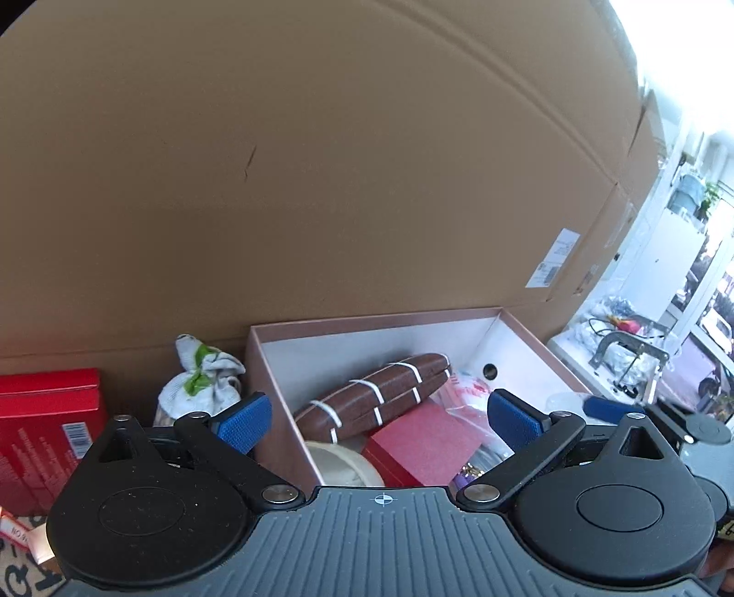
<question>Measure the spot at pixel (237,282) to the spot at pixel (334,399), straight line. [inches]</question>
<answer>It comes to 4.2 in.</answer>
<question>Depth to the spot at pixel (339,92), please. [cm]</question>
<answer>I'd say 14.0 cm.</answer>
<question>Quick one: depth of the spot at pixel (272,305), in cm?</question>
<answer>Roughly 20.7 cm.</answer>
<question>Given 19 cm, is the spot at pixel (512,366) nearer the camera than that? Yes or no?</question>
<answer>No.</answer>
